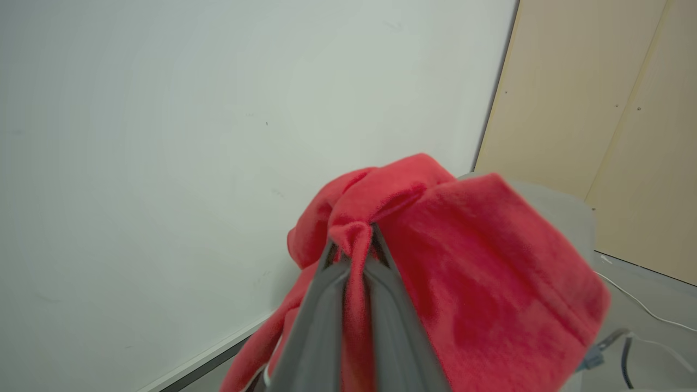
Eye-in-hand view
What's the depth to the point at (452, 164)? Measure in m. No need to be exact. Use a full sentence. The camera is separated from the point at (452, 164) by 1.35 m.
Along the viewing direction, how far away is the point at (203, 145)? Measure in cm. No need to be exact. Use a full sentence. The distance from the camera to the point at (203, 145) is 48 cm.
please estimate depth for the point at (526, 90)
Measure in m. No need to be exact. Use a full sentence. The point at (526, 90) sits 1.23 m from the camera.
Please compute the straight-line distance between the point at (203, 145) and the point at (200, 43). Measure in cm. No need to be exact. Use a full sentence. As the crow flies, the point at (203, 145) to the point at (200, 43) is 17 cm.
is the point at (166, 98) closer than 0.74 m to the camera yes
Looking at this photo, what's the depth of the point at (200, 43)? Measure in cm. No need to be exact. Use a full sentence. From the lens, the point at (200, 43) is about 42 cm away.
